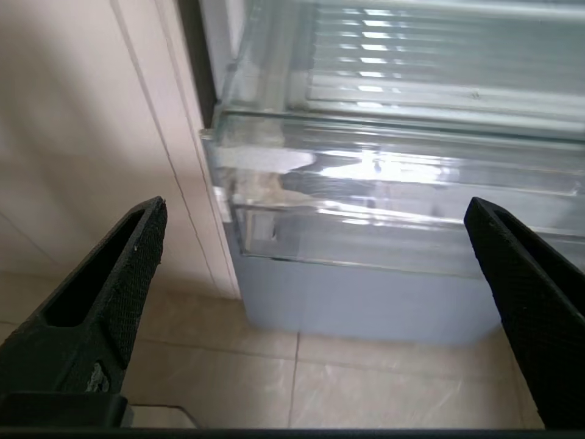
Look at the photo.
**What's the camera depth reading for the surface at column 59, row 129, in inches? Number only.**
23.7

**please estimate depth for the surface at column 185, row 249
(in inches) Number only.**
35.6

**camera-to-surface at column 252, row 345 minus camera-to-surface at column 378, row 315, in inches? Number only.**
7.4

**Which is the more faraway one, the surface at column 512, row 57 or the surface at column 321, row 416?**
surface at column 321, row 416

